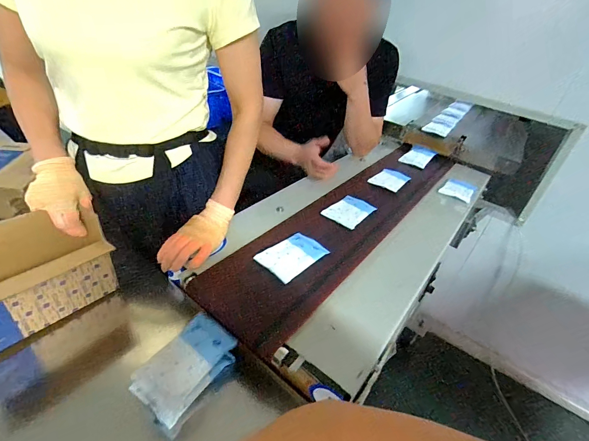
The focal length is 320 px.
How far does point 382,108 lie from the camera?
1038 mm

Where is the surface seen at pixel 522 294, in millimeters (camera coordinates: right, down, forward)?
(915, 300, 1304)

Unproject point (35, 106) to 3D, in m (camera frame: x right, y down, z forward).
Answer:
(-0.466, -0.205, 0.584)

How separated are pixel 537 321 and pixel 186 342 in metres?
1.448

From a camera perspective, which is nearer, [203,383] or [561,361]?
[203,383]

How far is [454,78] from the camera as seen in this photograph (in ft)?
4.659

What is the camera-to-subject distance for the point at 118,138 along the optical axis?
22.45 inches

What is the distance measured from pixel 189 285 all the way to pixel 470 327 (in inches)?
58.01

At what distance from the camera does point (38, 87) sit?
1.897 ft

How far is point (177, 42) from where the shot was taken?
20.74 inches

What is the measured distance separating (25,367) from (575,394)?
1.910 m

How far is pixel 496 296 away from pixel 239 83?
1371 mm

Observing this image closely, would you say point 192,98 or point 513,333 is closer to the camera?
point 192,98

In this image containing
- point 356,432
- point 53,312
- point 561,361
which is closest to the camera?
point 356,432

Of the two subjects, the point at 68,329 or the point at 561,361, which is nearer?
the point at 68,329

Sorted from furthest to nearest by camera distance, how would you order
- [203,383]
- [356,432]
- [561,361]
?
[561,361] → [203,383] → [356,432]

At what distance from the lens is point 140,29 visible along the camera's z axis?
1.648 feet

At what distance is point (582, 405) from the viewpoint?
4.553 ft

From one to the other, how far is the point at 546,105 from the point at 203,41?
39.12 inches

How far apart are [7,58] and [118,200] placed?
0.295 metres

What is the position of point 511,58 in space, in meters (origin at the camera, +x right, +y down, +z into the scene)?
(0.694, -0.518, 1.034)

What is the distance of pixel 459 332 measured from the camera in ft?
5.215

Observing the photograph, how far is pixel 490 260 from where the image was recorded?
1.309m
